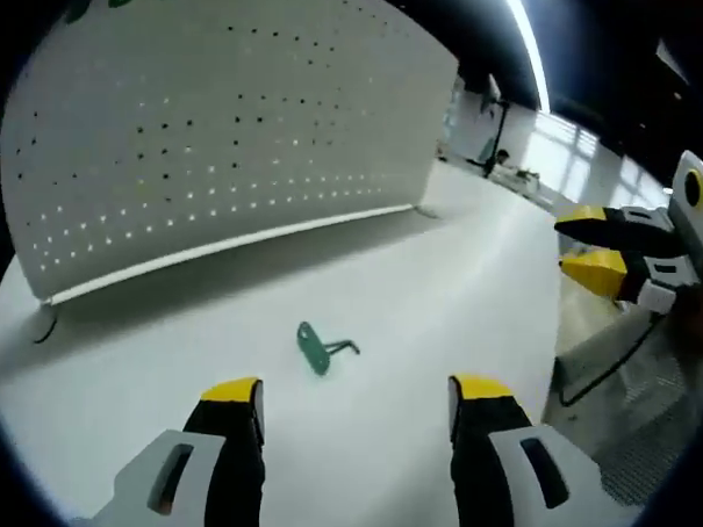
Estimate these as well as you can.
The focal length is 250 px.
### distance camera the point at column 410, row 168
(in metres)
approximately 0.454 m

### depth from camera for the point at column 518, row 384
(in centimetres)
approximately 17.9 cm

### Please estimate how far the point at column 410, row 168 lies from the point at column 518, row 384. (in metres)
approximately 0.413 m

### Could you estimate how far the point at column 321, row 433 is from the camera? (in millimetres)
approximately 131 mm

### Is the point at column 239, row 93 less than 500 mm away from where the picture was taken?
yes

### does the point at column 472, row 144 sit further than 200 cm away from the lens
yes

